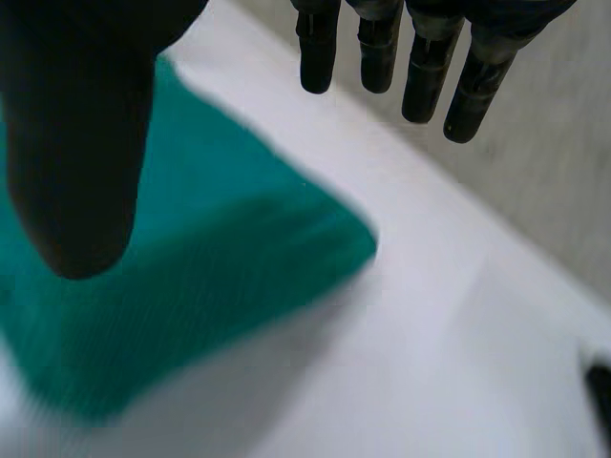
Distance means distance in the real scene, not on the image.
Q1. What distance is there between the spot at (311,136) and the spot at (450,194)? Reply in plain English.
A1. roughly 28.4 centimeters

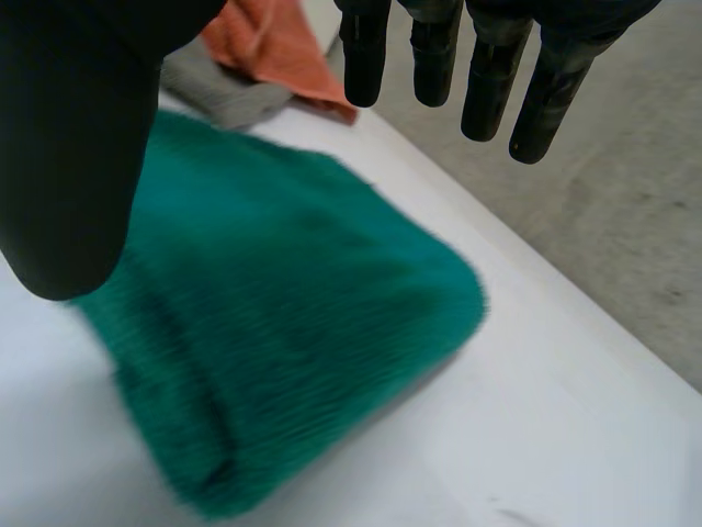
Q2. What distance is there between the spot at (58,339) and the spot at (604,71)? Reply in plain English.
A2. roughly 72.5 centimeters

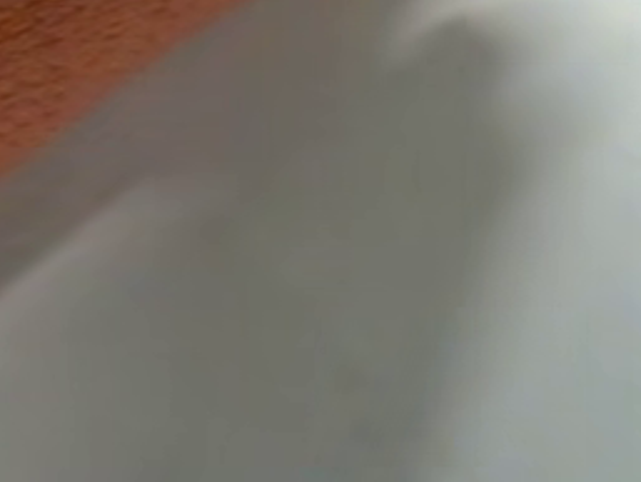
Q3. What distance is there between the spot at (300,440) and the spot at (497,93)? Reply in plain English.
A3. roughly 8.7 centimeters

